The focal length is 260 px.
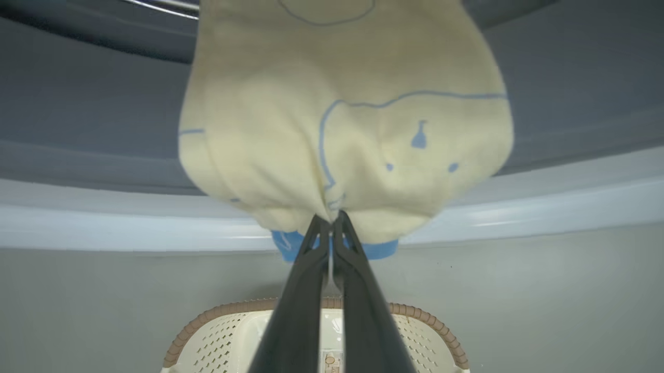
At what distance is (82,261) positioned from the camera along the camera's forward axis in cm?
38.3

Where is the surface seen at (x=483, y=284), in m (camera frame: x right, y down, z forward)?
(0.251, 0.170, 0.409)

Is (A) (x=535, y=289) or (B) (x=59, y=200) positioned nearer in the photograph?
(B) (x=59, y=200)

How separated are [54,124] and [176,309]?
0.381 metres

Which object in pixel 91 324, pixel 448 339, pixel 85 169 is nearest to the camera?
pixel 85 169

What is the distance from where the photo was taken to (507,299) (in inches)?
15.93

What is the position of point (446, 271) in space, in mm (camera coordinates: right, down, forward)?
(189, 149, 411)

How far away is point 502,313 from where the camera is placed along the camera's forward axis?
15.66 inches

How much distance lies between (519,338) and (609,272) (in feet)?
0.744

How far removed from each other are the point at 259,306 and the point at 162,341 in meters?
0.250

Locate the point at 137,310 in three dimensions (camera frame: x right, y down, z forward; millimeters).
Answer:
(-291, 195, 370)

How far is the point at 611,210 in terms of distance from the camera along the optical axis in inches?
4.74

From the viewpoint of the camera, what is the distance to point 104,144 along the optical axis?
0.094m

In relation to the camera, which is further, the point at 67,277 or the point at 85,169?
the point at 67,277

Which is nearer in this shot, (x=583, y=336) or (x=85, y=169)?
(x=85, y=169)

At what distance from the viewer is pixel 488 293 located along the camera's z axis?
0.405 m

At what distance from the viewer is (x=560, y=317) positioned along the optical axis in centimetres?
40.1

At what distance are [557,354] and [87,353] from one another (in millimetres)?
724

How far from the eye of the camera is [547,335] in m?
0.391

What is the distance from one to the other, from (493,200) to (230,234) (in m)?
0.170

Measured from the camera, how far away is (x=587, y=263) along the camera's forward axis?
1.415 feet

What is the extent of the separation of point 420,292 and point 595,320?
31.6 cm

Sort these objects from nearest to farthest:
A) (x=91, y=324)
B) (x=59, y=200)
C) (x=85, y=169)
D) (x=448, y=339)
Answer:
(x=85, y=169), (x=59, y=200), (x=448, y=339), (x=91, y=324)
